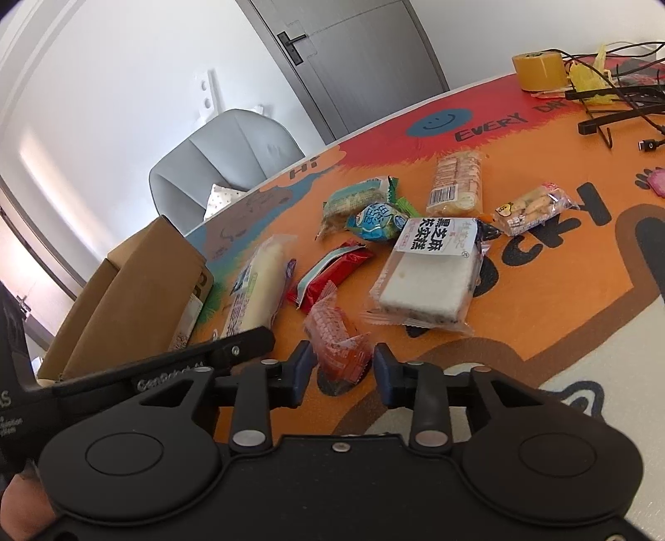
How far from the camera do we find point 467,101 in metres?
0.38

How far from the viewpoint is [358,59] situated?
1511 millimetres

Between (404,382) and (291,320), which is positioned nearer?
(404,382)

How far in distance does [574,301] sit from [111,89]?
94.33 inches

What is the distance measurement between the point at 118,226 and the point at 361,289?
2581 mm

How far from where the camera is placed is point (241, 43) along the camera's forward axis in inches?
53.74

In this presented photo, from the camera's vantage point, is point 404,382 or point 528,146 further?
point 528,146

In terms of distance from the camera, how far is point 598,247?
0.14 m

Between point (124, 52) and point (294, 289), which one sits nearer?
point (294, 289)

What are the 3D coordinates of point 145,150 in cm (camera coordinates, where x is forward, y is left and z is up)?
(168.4, 133.1, 84.4)

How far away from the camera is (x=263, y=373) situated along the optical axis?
8.9 centimetres

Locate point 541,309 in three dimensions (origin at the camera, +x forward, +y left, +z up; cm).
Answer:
(14.0, -10.7, -1.9)

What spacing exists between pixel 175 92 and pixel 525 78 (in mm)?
1941

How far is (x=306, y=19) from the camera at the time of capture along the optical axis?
1.32 m

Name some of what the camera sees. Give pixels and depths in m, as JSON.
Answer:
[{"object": "small orange-red sachet", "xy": [338, 337], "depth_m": 0.144}]

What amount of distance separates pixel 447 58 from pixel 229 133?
1315 mm

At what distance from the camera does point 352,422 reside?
0.496ft

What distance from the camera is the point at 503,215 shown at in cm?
17.4
